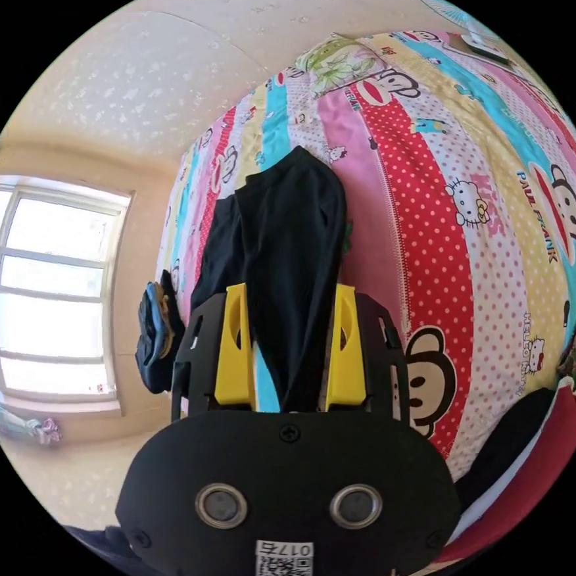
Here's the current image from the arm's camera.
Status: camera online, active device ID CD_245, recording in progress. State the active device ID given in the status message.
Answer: CD_245
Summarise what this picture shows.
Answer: A fisheye view shows a black gripper with yellow jaws over a black garment on a colourful cartoon-print bed, with a small stack of folded clothes and a bright window to the left.
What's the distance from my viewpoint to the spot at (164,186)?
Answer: 140.3cm
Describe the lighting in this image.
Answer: The scene is brightly lit, with the window on the left looking overexposed.
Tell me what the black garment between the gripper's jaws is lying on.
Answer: The black garment is lying on a colourful striped sheet with cartoon characters.
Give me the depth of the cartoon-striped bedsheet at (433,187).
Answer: 24.1cm
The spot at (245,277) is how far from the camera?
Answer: 43.7cm
